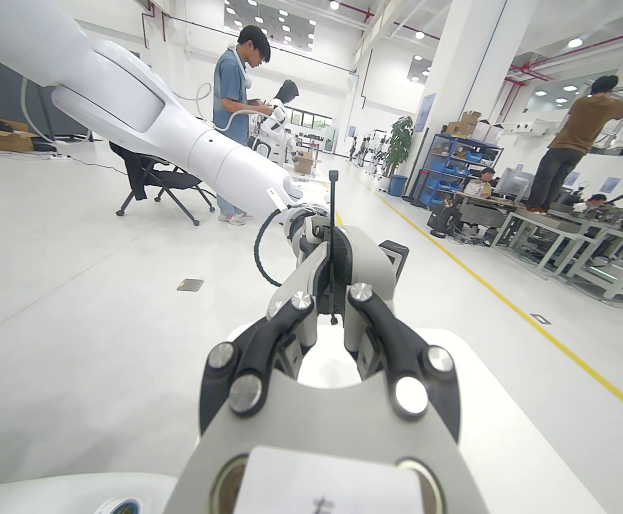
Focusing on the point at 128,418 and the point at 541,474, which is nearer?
the point at 541,474

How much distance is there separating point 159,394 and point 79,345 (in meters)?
0.478

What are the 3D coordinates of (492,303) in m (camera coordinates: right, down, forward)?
(1.547, 0.606, 2.065)

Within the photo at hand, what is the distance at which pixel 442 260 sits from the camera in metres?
2.724

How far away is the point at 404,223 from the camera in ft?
12.358

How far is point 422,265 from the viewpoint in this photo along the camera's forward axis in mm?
2482

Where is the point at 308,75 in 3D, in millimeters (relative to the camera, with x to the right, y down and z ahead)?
(-622, -4794, 6292)

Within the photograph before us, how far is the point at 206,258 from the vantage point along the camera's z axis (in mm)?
1759

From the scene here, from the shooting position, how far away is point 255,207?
1.066 ft

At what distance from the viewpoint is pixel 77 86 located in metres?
0.258

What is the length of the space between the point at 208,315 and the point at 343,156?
6685 mm

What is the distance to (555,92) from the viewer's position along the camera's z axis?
4958mm

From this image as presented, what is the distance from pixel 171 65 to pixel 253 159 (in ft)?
26.273

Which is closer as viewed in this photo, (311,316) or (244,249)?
(311,316)

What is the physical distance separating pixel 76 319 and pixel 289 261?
129.3 cm

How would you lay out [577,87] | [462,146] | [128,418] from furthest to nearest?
[577,87], [462,146], [128,418]

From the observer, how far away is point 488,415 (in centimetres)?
41.6

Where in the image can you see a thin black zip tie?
(333, 201)
